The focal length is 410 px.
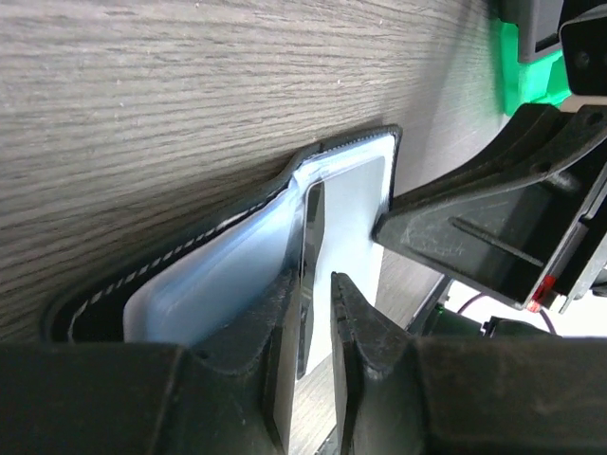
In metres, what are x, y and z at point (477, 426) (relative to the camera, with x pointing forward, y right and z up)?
(0.030, 0.013, -0.015)

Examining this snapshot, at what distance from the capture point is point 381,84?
0.549ft

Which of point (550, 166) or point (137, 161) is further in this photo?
point (550, 166)

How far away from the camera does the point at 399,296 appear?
0.35m

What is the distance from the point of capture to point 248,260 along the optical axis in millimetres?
116

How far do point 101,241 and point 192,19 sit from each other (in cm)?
4.7

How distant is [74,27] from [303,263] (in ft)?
0.32

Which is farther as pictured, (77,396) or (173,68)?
(173,68)

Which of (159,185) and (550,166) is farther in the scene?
(550,166)

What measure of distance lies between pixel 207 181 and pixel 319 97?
0.167 feet

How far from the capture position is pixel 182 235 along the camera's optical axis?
9.7 cm

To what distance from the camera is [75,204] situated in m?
0.07

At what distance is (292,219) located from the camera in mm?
128

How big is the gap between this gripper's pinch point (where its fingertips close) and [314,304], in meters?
0.02

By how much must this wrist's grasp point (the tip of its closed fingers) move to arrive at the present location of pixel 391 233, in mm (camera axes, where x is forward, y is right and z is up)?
(28, 35, 16)

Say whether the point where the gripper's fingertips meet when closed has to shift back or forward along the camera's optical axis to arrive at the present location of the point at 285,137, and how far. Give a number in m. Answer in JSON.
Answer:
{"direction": "back", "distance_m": 0.027}

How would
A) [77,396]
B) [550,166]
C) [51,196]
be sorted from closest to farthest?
[77,396], [51,196], [550,166]

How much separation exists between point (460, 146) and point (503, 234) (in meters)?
0.19

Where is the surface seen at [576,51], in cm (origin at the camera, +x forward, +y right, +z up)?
(20.9, 14.4, 9.3)

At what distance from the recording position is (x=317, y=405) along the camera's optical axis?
24.7 centimetres

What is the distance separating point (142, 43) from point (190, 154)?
2.5cm

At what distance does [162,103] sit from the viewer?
82 millimetres

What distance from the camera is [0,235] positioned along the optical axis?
66 millimetres

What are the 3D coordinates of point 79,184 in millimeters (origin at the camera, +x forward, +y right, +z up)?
(74, -40, 8)

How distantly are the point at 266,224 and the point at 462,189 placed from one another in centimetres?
10.5

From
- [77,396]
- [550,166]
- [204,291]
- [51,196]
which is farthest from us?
[550,166]

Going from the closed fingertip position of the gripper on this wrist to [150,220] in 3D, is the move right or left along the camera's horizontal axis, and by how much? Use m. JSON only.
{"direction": "left", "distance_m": 0.037}
